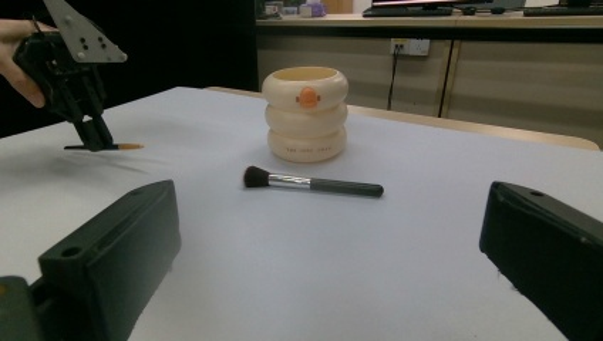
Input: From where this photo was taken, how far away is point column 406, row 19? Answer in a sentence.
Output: The depth is 135.8 centimetres.
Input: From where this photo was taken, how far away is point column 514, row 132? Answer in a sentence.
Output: The depth is 48.8 centimetres.
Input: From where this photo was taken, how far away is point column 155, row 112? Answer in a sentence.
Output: The depth is 57.8 centimetres.
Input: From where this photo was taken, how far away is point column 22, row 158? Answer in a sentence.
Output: The depth is 42.9 centimetres.
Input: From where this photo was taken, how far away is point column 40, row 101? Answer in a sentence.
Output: The depth is 33.8 centimetres.
